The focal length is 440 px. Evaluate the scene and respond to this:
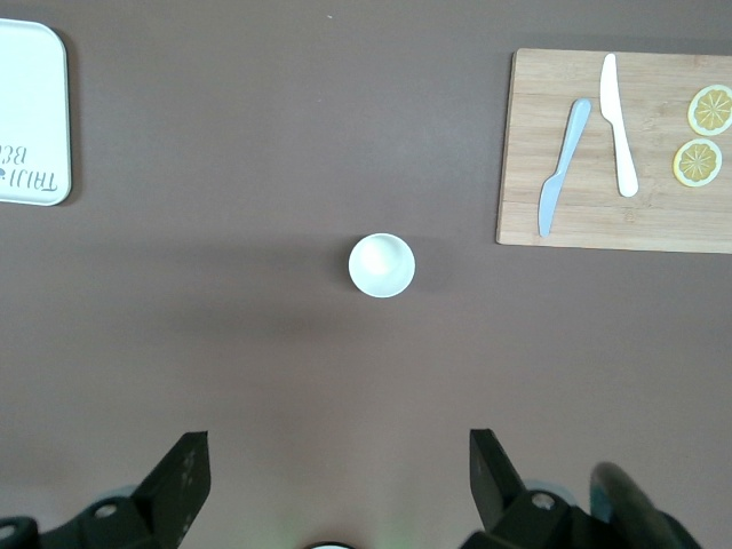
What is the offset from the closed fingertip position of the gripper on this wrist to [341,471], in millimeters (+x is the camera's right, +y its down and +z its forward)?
(-30, 232, 494)

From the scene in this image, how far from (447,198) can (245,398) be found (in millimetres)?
400

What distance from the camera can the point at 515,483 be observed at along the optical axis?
0.114 meters

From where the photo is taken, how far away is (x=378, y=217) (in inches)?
23.14

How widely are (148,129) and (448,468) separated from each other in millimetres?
630

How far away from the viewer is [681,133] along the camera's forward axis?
1.831 ft

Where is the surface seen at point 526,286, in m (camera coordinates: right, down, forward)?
(0.215, 0.014, 0.603)

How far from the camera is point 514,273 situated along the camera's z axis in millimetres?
600

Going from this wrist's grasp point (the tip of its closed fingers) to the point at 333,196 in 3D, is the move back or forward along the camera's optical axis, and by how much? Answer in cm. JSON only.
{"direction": "forward", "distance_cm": 41.9}

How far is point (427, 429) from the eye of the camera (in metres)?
0.644

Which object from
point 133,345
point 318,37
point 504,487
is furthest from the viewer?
point 133,345

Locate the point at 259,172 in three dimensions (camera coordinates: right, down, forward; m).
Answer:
(-0.143, -0.136, 0.577)

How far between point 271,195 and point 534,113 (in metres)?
0.352

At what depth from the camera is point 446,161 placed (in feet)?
1.879

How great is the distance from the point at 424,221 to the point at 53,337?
1.794 feet

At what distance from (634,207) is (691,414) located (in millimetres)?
321

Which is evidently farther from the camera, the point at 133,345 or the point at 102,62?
the point at 133,345

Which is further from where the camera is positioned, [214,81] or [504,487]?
[214,81]

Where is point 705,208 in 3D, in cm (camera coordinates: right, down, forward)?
(44.2, -8.9, 57.5)

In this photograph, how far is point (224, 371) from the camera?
629 mm

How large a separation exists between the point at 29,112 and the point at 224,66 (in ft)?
0.848

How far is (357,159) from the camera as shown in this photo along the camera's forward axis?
1.882 feet

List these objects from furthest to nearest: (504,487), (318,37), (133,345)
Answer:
1. (133,345)
2. (318,37)
3. (504,487)

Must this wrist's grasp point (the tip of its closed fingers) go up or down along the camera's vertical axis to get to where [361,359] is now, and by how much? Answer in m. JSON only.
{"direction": "down", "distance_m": 0.058}

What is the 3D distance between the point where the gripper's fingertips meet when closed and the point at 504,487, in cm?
6.8

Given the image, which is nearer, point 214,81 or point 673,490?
point 214,81

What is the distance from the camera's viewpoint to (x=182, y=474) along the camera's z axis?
0.127 m
